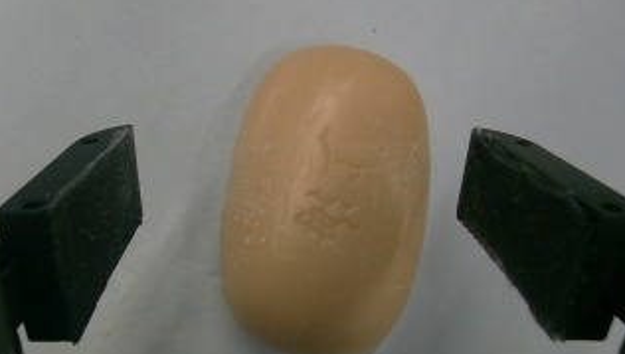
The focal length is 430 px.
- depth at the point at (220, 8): 15.3 cm
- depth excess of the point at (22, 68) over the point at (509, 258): 4.8 cm
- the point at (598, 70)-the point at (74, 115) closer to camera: the point at (74, 115)
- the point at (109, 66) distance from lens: 14.5 cm
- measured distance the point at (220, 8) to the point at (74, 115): 6.5 cm
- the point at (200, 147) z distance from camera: 14.4 cm
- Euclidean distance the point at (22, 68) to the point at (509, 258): 16.1 cm
